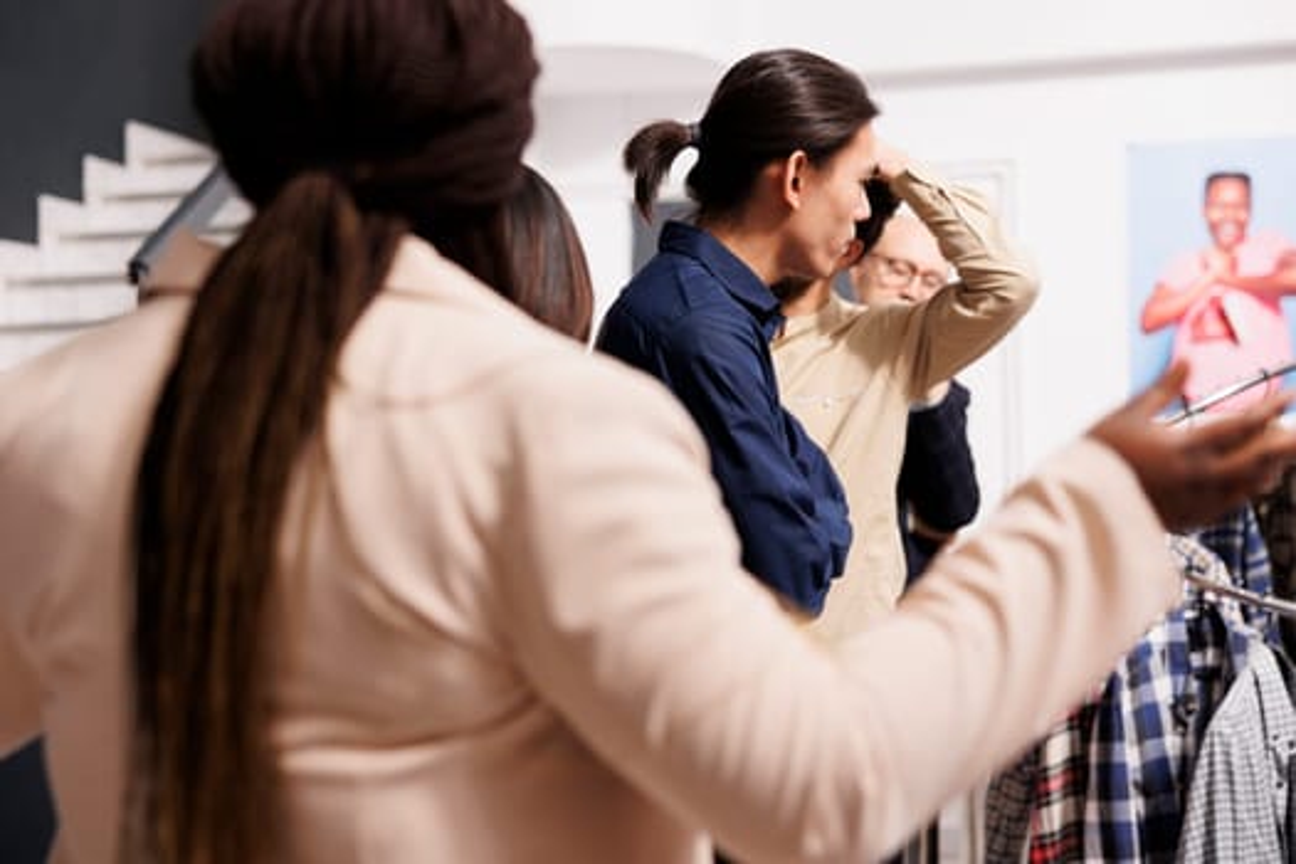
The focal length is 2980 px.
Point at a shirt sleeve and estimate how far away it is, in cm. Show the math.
Pixel: (761, 460)
Opposite edges: (694, 317), (820, 608)
Size in the image = √((820 − 694)² + (608 − 317)²) = 317 px
Physical size ≈ 33.0 cm
Depth = focal length × physical size ÷ size in the image = 2980 × 33.0 ÷ 317 = 310.2 cm
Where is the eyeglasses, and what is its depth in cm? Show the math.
Pixel: (907, 272)
Opposite edges: (865, 255), (946, 282)
Size in the image = √((946 − 865)² + (282 − 255)²) = 85 px
Physical size ≈ 12.0 cm
Depth = focal length × physical size ÷ size in the image = 2980 × 12.0 ÷ 85 = 420.7 cm
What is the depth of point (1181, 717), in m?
3.746
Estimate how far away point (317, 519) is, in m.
2.002
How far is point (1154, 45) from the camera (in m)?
5.679
